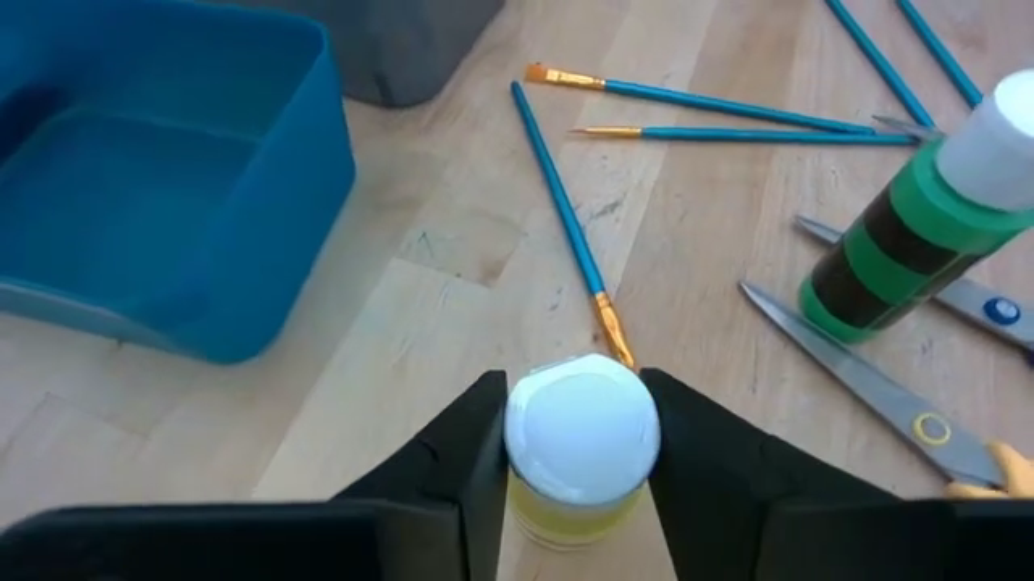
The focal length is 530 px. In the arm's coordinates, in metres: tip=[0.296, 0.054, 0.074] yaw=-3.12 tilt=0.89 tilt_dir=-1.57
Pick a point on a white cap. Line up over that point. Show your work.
White cap: pixel (992, 147)
Where the gripper would land: (569, 386)
Gap right in the picture ≈ 0.103 m
Gap up in the picture ≈ 0.054 m
Picture right, in the arm's axes = (cos(yaw), sin(yaw)) = (cos(-3.12), sin(-3.12)) = (-1.000, -0.022)
Picture up, in the arm's axes = (-sin(yaw), cos(yaw)) = (0.022, -1.000)
Move = gap right × picture right + gap up × picture up = 0.103 × (-1.000, -0.022) + 0.054 × (0.022, -1.000) = (-0.102, -0.056) m
Goal = tip + move = (0.296, 0.054) + (-0.102, -0.056) = (0.194, -0.002) m
Distance to move = √((-0.102)² + (-0.056)²) = 0.116 m
Already lined up (within 0.02 m)? 0.116 ≥ 0.02, so no
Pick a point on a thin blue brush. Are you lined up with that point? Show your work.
Thin blue brush: pixel (569, 228)
Where the gripper would land: (569, 386)
Gap right in the picture ≈ 0.011 m
Gap up in the picture ≈ 0.098 m
Picture right, in the arm's axes = (cos(yaw), sin(yaw)) = (cos(-3.12), sin(-3.12)) = (-1.000, -0.022)
Picture up, in the arm's axes = (-sin(yaw), cos(yaw)) = (0.022, -1.000)
Move = gap right × picture right + gap up × picture up = 0.011 × (-1.000, -0.022) + 0.098 × (0.022, -1.000) = (-0.009, -0.098) m
Goal = tip + move = (0.296, 0.054) + (-0.009, -0.098) = (0.287, -0.044) m
Distance to move = √((-0.009)² + (-0.098)²) = 0.098 m
Lined up (within 0.02 m)? 0.098 ≥ 0.02, so no
